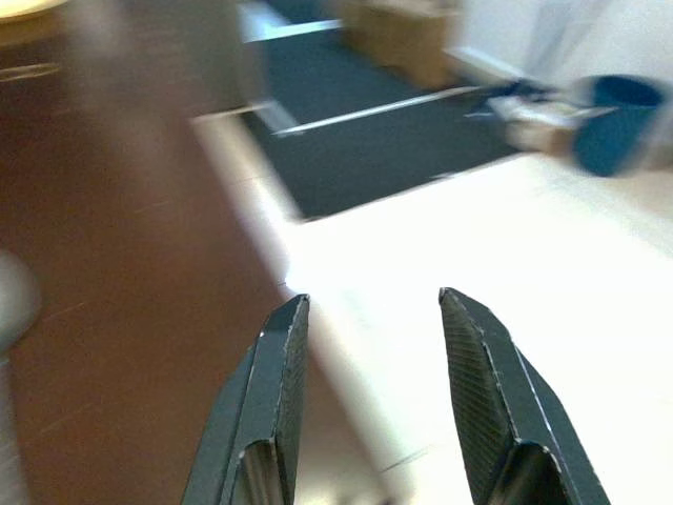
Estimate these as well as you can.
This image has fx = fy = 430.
Do you think the surface at (256,253) or the surface at (469,419) is closer to the camera?
surface at (469,419)
Do you think the surface at (23,401) or the surface at (504,484) is closer to the camera?
surface at (504,484)
What's the range from the camera to the surface at (235,406)? Give it in cm. Round it. Just the number.
7
distance camera the surface at (278,448)
Give it in cm. Round it. Just the number.
7
Looking at this photo, what's the depth of the surface at (524,384)? Give it in cm. Round it. Just the number.
7
